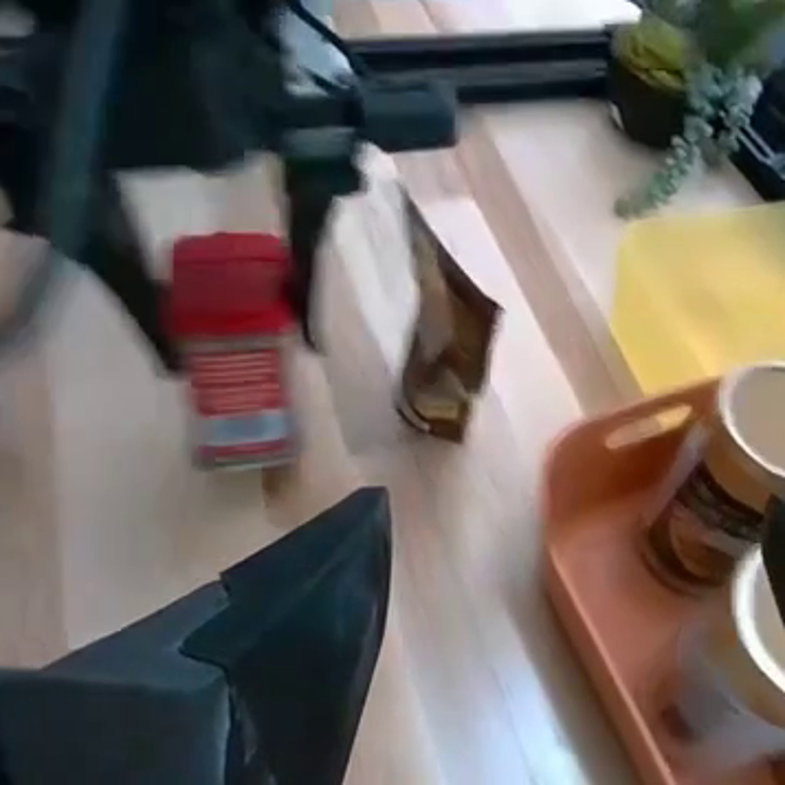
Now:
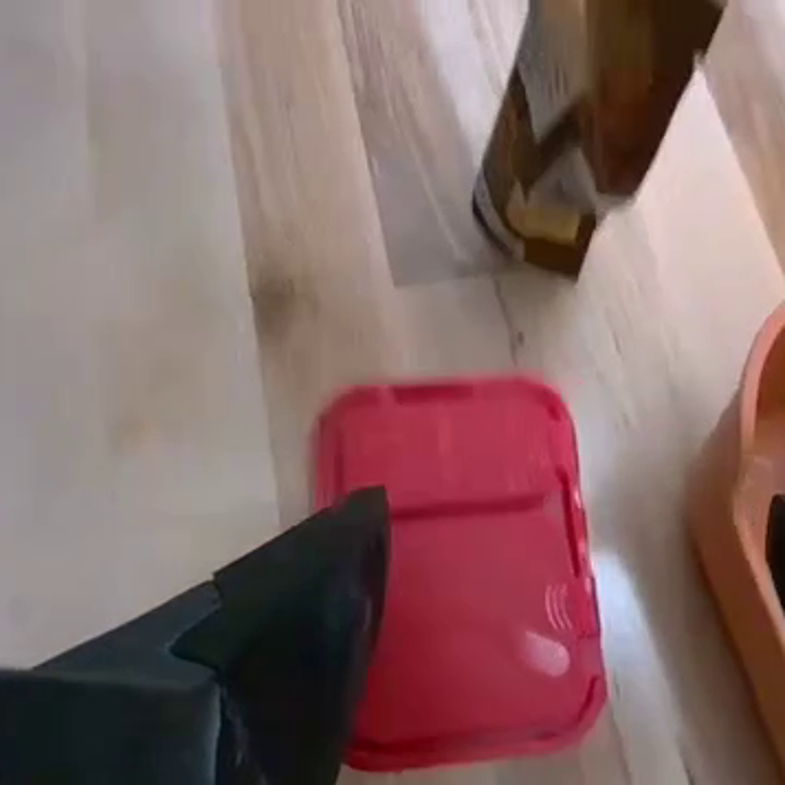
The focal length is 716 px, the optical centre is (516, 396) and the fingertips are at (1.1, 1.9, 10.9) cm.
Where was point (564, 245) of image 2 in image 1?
[450, 421]
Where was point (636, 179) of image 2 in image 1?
[481, 381]
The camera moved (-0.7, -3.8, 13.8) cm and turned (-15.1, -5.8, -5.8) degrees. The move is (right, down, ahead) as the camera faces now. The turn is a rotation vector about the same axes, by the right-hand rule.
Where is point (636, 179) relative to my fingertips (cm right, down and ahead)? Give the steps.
Same point in image 1: (481, 381)
Lens distortion: small
Corrected for the turn = (481, 381) rotated by (15.1, 5.8, 5.8) degrees = (566, 187)
Disparity in x = 566 − 636 = -70 px
Pixels from centre = 566 − 516 = 50 px
Depth = (focal length × move right − pixels from centre × move ahead) ÷ disparity = (716 × (-0.7) − 50 × 13.8) ÷ (-70) = (-501.2 − 690) ÷ (-70) = -1191.2 ÷ (-70) = 17.0 cm
Right of the camera = (x − centre x) × depth ÷ focal length = (636 − 516) × 17.0 ÷ 716 = 2.8 cm
Down from the camera = (y − centre y) × depth ÷ focal length = (179 − 396) × 17.0 ÷ 716 = -5.2 cm
Offset = (right, down, depth) − fingertips = (2.8, -5.2, 17.0) − (1.1, 1.9, 10.9) = (1.7, -7.1, 6.1) cm
Is that point where the fingertips would close? no
